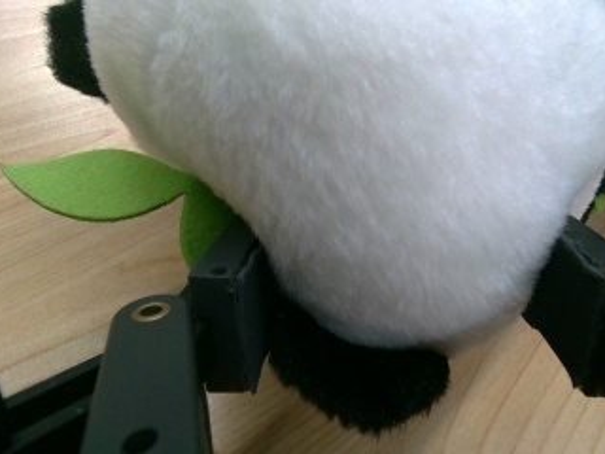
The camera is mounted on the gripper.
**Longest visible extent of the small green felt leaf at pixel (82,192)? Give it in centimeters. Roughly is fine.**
6 centimeters.

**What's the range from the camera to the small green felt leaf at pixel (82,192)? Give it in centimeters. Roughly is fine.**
13 centimeters.

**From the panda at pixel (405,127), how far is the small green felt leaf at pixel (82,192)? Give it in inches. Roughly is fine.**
4 inches.

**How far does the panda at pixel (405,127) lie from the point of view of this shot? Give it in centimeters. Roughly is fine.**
6 centimeters.

